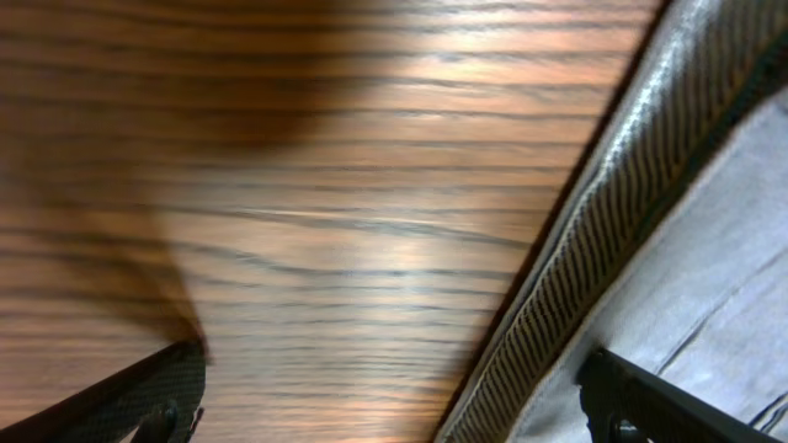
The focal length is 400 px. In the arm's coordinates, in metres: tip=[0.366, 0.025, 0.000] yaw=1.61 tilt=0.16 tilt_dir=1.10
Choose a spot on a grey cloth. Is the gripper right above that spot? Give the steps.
Grey cloth: at (687, 315)
Spot straight below the gripper: (387, 336)
Gap right in the image ~ 0.077 m
Gap up in the image ~ 0.006 m
Image right, in the arm's axes = (cos(yaw), sin(yaw)) = (cos(1.61), sin(1.61)) = (-0.039, 0.999)
Image up, in the arm's axes = (-sin(yaw), cos(yaw)) = (-0.999, -0.039)
Move = gap right * image right + gap up * image up = 0.077 * (-0.039, 0.999) + 0.006 * (-0.999, -0.039) = (-0.009, 0.077) m
New position = tip + move = (0.366, 0.025) + (-0.009, 0.077) = (0.357, 0.102) m
Distance to move = sqrt((-0.009)**2 + 0.077**2) = 0.078 m
Lined up (within 0.02 m)? 0.078 >= 0.02, so no
